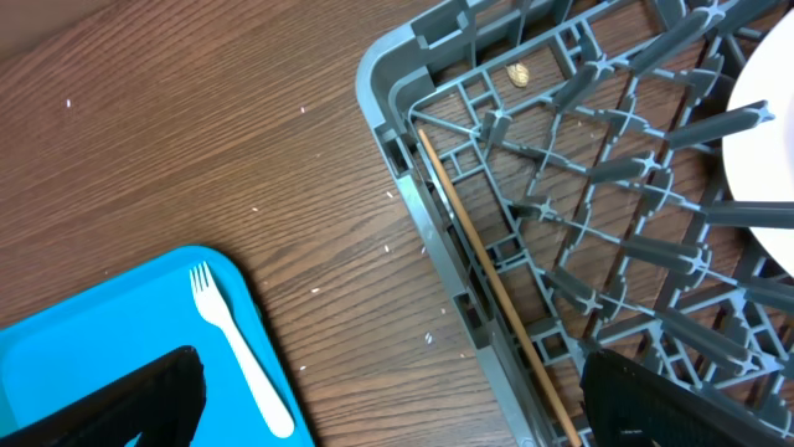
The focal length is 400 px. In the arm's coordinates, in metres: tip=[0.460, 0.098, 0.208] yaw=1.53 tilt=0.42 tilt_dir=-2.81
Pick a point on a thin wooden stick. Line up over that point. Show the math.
Thin wooden stick: at (511, 314)
Where the gripper would land: (440, 257)
Error right in the picture: about 0.051 m
Error up in the picture: about -0.036 m
Picture right, in the arm's axes = (cos(yaw), sin(yaw)) = (cos(1.53), sin(1.53)) = (0.041, 0.999)
Picture up, in the arm's axes = (-sin(yaw), cos(yaw)) = (-0.999, 0.041)
Move = error right * picture right + error up * picture up = 0.051 * (0.041, 0.999) + (-0.036) * (-0.999, 0.041) = (0.038, 0.049) m
Target = tip + move = (0.460, 0.098) + (0.038, 0.049) = (0.498, 0.147) m
Length of the move = sqrt(0.038^2 + 0.049^2) = 0.062 m
Already lined up (within 0.02 m)? 0.062 >= 0.02, so no
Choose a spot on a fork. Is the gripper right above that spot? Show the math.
Fork: at (211, 303)
Where the gripper would land: (440, 257)
Error right in the picture: about -0.187 m
Error up in the picture: about -0.043 m
Picture right, in the arm's axes = (cos(yaw), sin(yaw)) = (cos(1.53), sin(1.53)) = (0.041, 0.999)
Picture up, in the arm's axes = (-sin(yaw), cos(yaw)) = (-0.999, 0.041)
Move = error right * picture right + error up * picture up = -0.187 * (0.041, 0.999) + (-0.043) * (-0.999, 0.041) = (0.035, -0.189) m
Target = tip + move = (0.460, 0.098) + (0.035, -0.189) = (0.495, -0.091) m
Length of the move = sqrt(0.035^2 + (-0.189)^2) = 0.192 m
Lined up (within 0.02 m)? 0.192 >= 0.02, so no
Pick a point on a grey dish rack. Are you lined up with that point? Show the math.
Grey dish rack: at (442, 41)
Where the gripper would land: (440, 257)
Error right in the picture: about 0.004 m
Error up in the picture: about 0.129 m
Picture right, in the arm's axes = (cos(yaw), sin(yaw)) = (cos(1.53), sin(1.53)) = (0.041, 0.999)
Picture up, in the arm's axes = (-sin(yaw), cos(yaw)) = (-0.999, 0.041)
Move = error right * picture right + error up * picture up = 0.004 * (0.041, 0.999) + 0.129 * (-0.999, 0.041) = (-0.129, 0.009) m
Target = tip + move = (0.460, 0.098) + (-0.129, 0.009) = (0.331, 0.107) m
Length of the move = sqrt((-0.129)^2 + 0.009^2) = 0.129 m
Lined up (within 0.02 m)? 0.129 >= 0.02, so no
